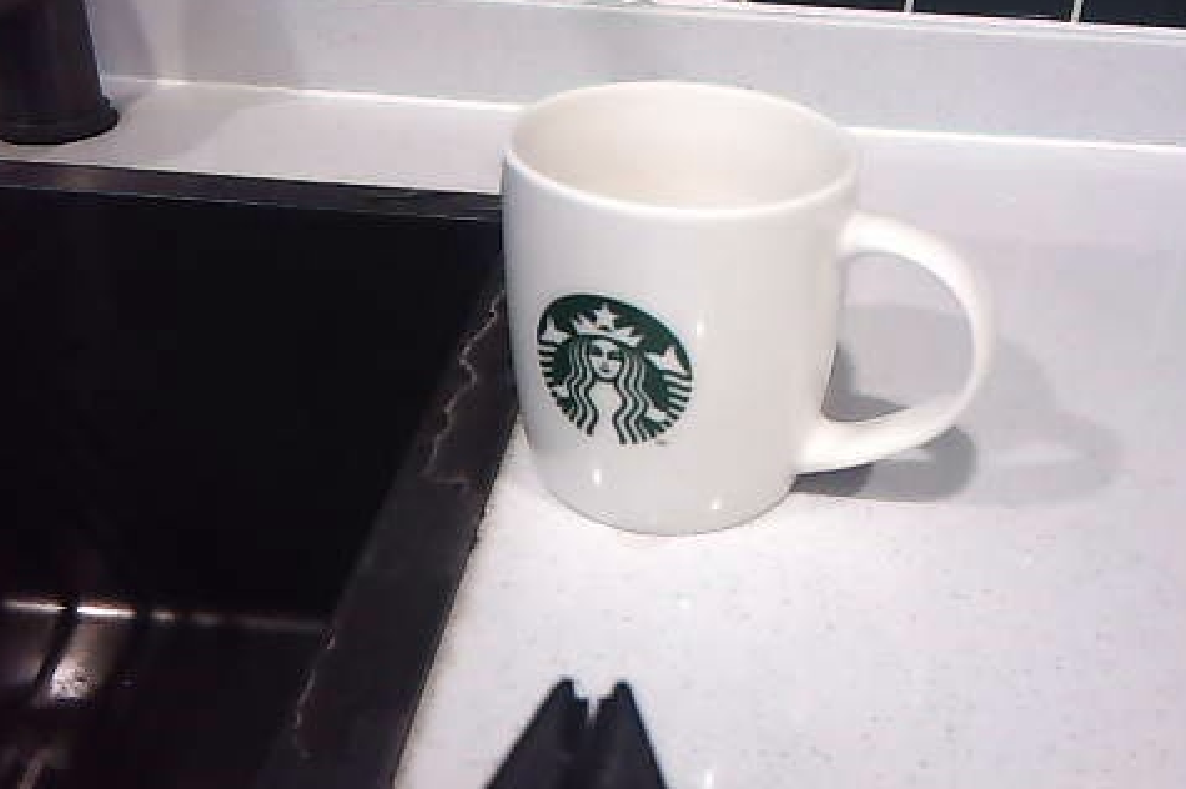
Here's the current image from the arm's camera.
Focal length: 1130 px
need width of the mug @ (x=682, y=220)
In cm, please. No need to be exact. I'd say 11 centimetres.
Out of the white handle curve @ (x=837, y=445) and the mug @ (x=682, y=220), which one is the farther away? That's the white handle curve.
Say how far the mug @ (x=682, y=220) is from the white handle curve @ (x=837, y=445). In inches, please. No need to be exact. Estimated: 3 inches.
